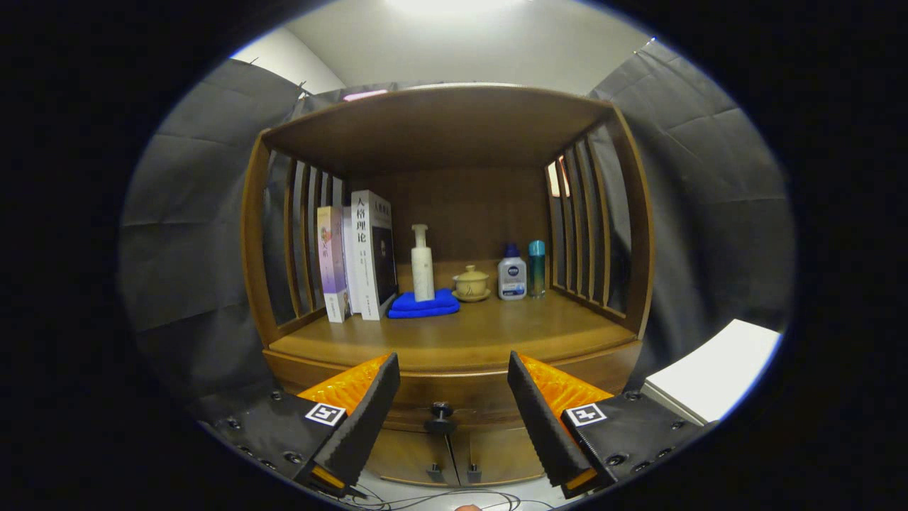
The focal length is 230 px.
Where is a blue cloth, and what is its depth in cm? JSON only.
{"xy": [443, 306], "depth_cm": 42.7}
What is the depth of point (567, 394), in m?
0.086
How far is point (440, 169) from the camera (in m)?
0.555
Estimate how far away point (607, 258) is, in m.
0.320
